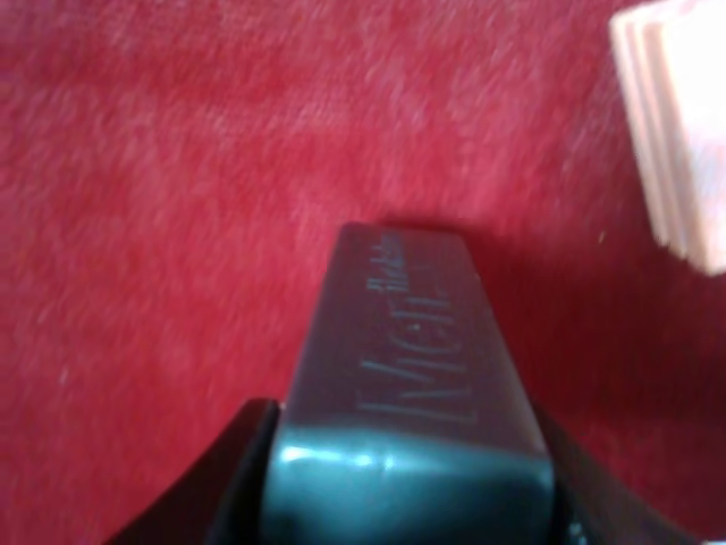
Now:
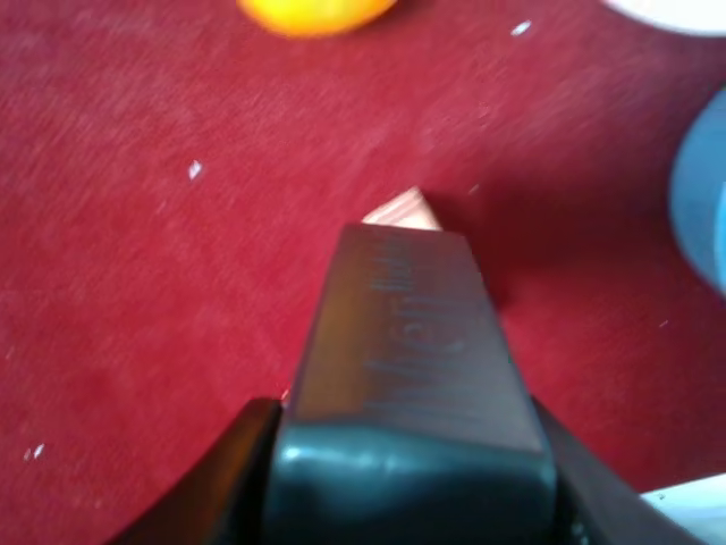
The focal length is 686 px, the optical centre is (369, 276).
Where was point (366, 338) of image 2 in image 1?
moved
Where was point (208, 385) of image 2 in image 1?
[283, 238]
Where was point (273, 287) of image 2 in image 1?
[436, 97]
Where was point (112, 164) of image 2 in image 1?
out of view
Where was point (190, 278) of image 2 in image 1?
[309, 44]
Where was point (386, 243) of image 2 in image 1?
moved
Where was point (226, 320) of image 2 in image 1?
[344, 135]
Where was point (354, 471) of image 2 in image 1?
moved
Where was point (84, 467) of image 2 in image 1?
[52, 326]
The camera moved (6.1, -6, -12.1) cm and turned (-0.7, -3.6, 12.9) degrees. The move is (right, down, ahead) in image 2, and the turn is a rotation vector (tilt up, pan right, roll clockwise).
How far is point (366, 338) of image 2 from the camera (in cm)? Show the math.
Match in image 1: it moved, so can't triangulate
Estimated depth ≈ 10.3 cm
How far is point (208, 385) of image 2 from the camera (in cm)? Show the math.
Match in image 1: (283, 238)
Lens distortion: small
Corrected for the turn = (283, 238) rotated by (0.7, 3.6, -12.9) degrees = (319, 245)
Shift in y = 245 − 385 = -140 px
Pixels from centre = 245 − 276 = -31 px
Depth = (focal length × move down − pixels from centre × move ahead) / shift = (686 × (-6) − (-31) × (-12.1)) / (-140) = (-4116 − 375.1) / (-140) = -4491.1 / (-140) = 32.1 cm
